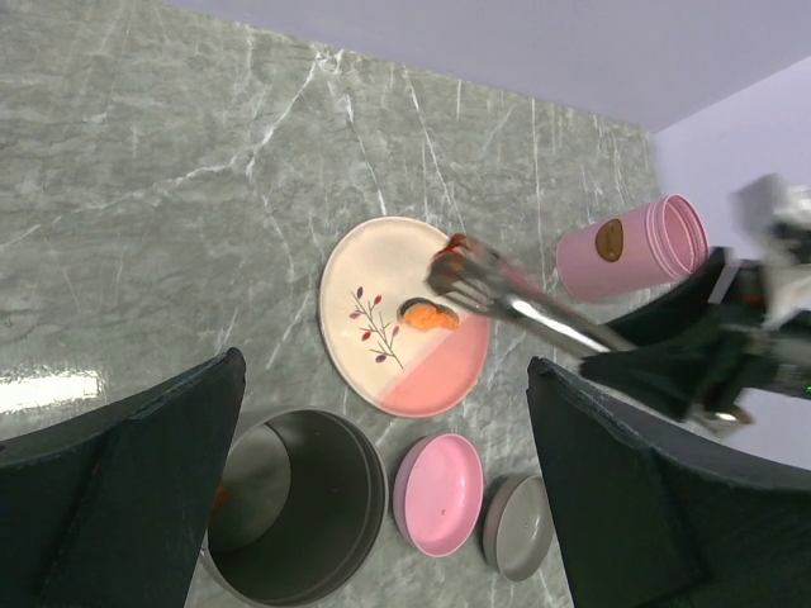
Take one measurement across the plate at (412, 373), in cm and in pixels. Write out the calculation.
Real size ≈ 20.7 cm
Opposite edges: (355, 230), (445, 411)
Size in pixels = sqrt((445 - 355)^2 + (411 - 230)^2) = 202 px
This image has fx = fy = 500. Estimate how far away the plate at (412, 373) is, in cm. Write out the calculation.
Distance from the camera = focal length * real size / size in pixels = 500 * 20.7 / 202 = 51.2 cm
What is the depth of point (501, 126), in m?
0.683
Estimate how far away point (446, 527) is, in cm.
49.1
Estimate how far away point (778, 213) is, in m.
0.264
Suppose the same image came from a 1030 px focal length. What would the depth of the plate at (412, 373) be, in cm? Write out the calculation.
Distance from the camera = focal length * real size / size in pixels = 1030 * 20.7 / 202 = 105.5 cm
